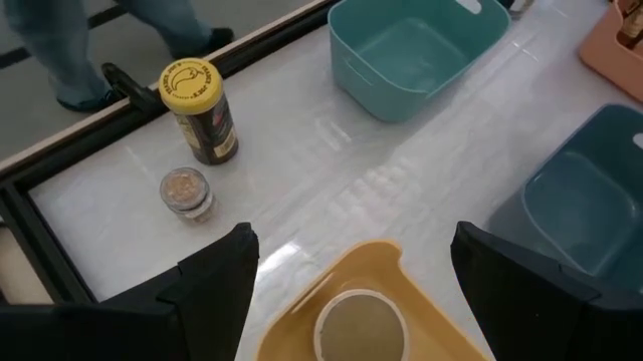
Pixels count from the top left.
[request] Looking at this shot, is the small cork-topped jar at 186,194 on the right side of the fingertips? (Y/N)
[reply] N
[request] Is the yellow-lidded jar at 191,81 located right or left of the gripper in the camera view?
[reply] left
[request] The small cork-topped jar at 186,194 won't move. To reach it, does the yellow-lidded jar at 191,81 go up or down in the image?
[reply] down
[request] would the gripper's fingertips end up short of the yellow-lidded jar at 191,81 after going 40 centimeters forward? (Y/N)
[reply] N
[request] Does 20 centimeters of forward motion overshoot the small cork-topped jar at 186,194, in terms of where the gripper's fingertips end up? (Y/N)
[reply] Y
